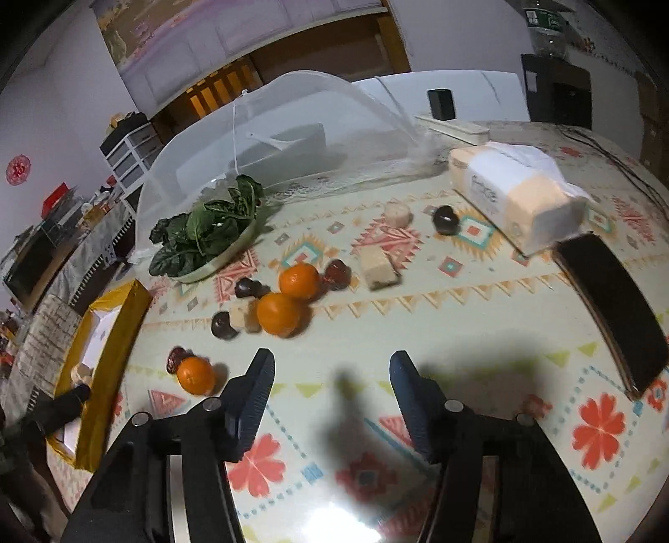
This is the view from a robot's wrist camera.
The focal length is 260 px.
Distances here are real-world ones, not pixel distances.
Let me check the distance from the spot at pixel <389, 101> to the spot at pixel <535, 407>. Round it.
84 centimetres
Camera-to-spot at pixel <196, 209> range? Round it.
31 centimetres
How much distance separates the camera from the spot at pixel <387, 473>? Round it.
12 centimetres
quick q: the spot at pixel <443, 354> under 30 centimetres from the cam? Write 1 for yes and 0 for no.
1
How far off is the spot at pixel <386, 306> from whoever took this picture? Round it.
20 centimetres
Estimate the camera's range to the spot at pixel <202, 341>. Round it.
24 centimetres
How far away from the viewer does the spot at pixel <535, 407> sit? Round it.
11 centimetres
